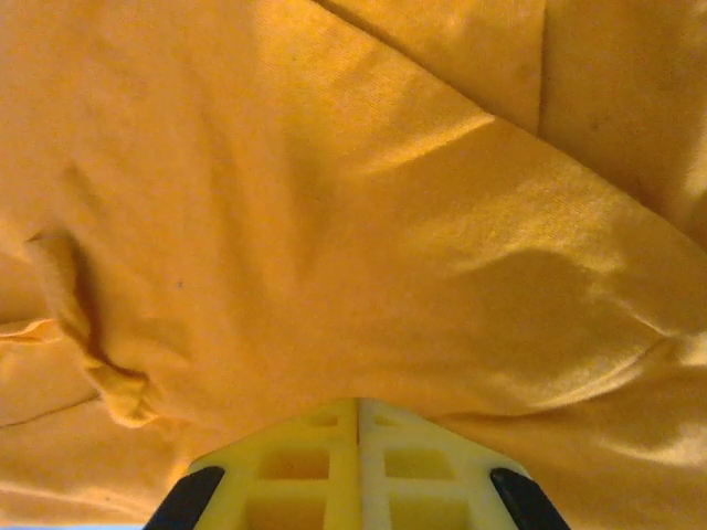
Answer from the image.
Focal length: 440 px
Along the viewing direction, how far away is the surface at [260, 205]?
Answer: It's about 0.133 metres away.
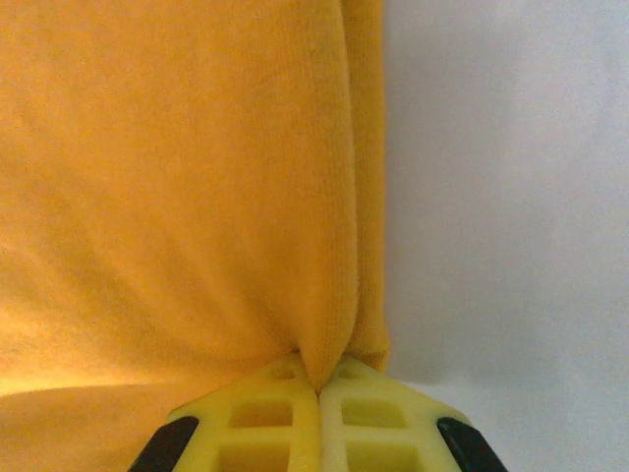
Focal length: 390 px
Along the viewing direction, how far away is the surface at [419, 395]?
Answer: It's about 0.071 metres away.
